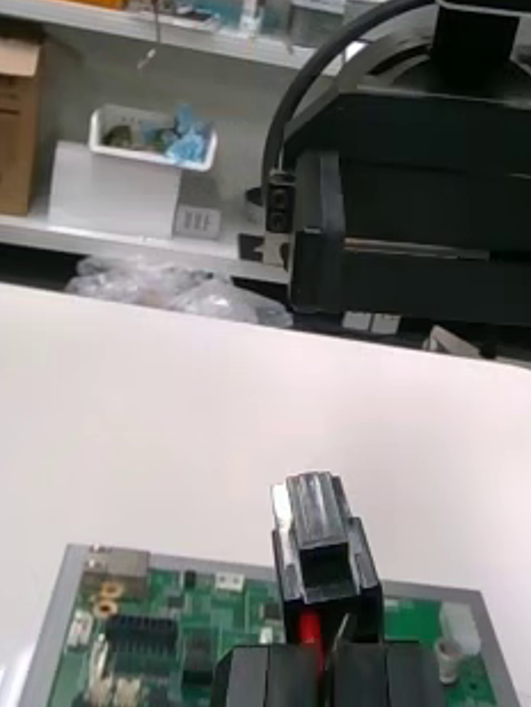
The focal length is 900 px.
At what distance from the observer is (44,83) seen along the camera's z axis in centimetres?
285.8

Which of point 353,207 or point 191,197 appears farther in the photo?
point 191,197

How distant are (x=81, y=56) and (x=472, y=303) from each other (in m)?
2.819

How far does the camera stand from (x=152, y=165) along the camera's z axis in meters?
2.738

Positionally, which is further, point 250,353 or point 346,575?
point 250,353

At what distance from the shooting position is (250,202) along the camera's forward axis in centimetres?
306.4

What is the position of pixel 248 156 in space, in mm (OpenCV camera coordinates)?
(-56, -670, 3008)

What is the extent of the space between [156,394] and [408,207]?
2.105ft

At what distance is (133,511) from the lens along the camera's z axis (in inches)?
27.45

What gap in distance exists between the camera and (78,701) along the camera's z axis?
34.0 centimetres

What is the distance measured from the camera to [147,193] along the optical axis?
278.1 cm

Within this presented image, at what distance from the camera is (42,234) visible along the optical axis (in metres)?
2.753

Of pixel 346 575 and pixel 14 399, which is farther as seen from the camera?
pixel 14 399

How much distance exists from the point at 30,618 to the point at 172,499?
6.23 inches

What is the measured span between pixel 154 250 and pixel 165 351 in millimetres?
1914

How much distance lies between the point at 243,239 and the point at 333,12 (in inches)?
31.08

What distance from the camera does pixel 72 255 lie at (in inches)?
117.33

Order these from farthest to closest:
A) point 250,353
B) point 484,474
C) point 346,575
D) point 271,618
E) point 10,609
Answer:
point 250,353
point 484,474
point 10,609
point 271,618
point 346,575

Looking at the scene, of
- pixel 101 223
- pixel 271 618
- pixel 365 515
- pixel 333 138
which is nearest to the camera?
pixel 333 138

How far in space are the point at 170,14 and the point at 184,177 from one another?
0.569 m

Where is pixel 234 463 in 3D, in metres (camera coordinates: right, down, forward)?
(-0.025, 0.091, 0.780)

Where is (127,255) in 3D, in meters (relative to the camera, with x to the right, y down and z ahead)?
(-0.423, -0.311, 2.812)

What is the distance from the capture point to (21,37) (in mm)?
2681
